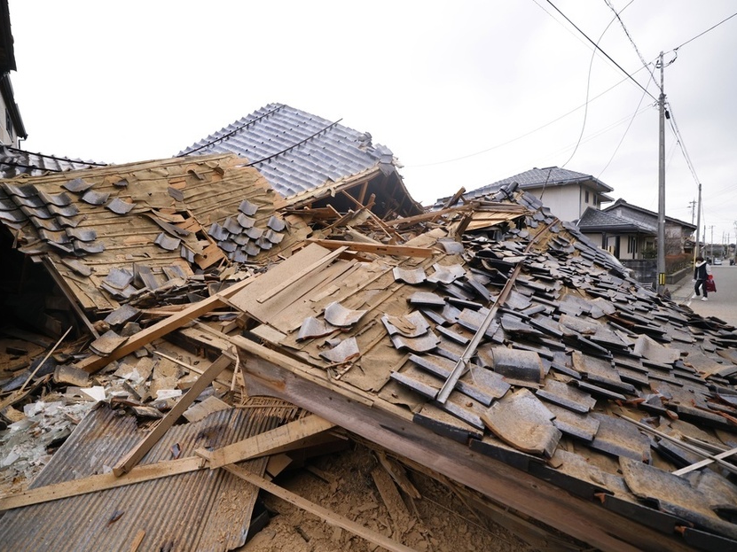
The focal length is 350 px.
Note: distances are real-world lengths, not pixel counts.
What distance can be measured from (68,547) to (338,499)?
7.07 ft

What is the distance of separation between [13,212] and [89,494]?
15.7 feet

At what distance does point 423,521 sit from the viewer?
3186 millimetres

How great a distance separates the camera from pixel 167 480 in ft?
10.3

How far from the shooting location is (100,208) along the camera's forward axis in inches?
246

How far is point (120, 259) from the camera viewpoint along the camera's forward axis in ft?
19.3

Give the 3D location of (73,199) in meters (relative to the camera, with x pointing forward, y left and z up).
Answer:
(6.01, 5.30, 1.37)

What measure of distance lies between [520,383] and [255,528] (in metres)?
2.63

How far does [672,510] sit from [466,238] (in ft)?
18.2

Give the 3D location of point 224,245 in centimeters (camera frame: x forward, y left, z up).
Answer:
(758, 319, 67)

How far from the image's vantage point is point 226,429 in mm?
3651

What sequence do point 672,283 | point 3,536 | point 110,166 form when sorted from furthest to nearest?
point 672,283 → point 110,166 → point 3,536

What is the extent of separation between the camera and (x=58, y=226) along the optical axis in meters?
5.46

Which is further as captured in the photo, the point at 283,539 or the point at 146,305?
the point at 146,305

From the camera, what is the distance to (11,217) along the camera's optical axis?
5.05 m

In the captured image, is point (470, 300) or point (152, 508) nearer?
point (152, 508)

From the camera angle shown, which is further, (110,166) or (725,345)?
(110,166)

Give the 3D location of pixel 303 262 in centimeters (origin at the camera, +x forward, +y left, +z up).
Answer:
(454, 86, 18)

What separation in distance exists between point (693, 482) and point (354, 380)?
231cm

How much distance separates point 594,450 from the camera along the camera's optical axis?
8.29 feet

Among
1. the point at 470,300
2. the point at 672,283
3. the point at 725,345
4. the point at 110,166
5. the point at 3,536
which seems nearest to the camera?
the point at 3,536

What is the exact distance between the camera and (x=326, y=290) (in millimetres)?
4048

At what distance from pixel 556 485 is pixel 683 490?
2.48 ft
